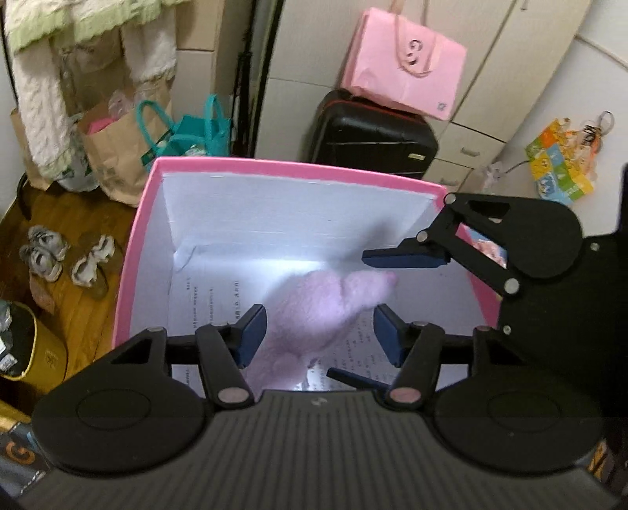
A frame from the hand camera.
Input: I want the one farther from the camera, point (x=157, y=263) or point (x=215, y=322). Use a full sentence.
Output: Depth comparison of point (x=157, y=263) and point (x=215, y=322): the farther is point (x=215, y=322).
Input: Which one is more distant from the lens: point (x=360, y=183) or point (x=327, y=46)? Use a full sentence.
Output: Of point (x=360, y=183) and point (x=327, y=46), the one sitting further away is point (x=327, y=46).
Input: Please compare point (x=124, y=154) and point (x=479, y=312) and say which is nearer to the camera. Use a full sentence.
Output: Of point (x=124, y=154) and point (x=479, y=312), nearest the camera position is point (x=479, y=312).
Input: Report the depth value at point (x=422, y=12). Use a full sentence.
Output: Relative to the camera, point (x=422, y=12) sits at a depth of 24 in.
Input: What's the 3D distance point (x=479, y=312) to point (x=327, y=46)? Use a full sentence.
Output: The segment joining point (x=479, y=312) and point (x=327, y=46) has a length of 33 in.
